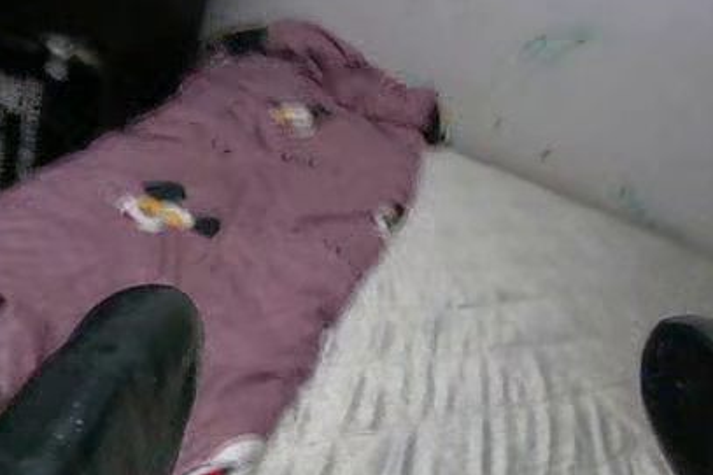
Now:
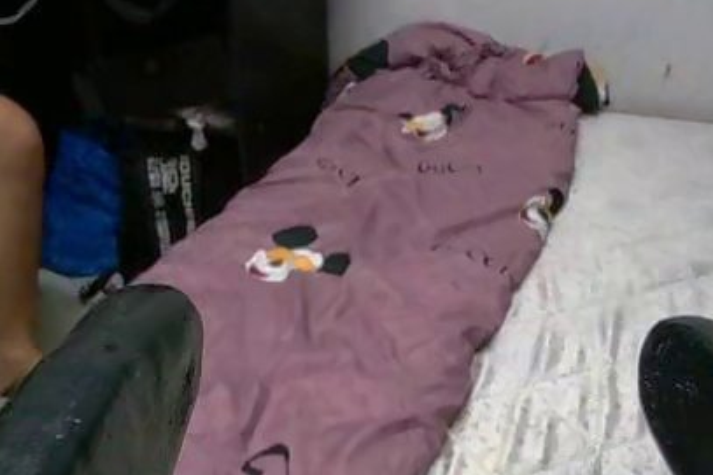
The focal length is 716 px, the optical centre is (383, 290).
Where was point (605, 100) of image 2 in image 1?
[442, 136]
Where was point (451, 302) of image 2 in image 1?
[308, 282]
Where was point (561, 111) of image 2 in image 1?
[410, 138]
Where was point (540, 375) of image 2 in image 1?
[374, 356]
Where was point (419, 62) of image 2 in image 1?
[293, 57]
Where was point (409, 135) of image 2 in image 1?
[277, 123]
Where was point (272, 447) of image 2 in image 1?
hidden
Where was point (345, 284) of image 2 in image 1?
[214, 246]
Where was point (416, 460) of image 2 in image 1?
[272, 407]
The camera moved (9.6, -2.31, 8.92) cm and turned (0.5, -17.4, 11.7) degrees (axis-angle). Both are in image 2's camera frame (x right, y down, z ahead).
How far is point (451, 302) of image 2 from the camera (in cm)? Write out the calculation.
Match in image 1: (308, 282)
Lens distortion: small
With the camera's turn undone = (308, 282) rotated by (-0.5, 17.4, -11.7) degrees = (527, 281)
Parallax in x = 527 - 451 = 76 px
Pixels from centre = 527 - 383 = 144 px
Depth = (focal length * move right - pixels from centre * move ahead) / parallax = (716 * 9.6 - 144 * 8.92) / 76 = (6873.6 - 1284.48) / 76 = 5589.12 / 76 = 73.5 cm
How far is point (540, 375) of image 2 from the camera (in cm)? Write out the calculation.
Match in image 1: (374, 356)
Lens distortion: small
With the camera's turn undone = (374, 356) rotated by (-0.5, 17.4, -11.7) degrees = (611, 343)
Parallax in x = 611 - 540 = 71 px
Pixels from centre = 611 - 383 = 228 px
Depth = (focal length * move right - pixels from centre * move ahead) / parallax = (716 * 9.6 - 228 * 8.92) / 71 = (6873.6 - 2033.76) / 71 = 4839.84 / 71 = 68.2 cm
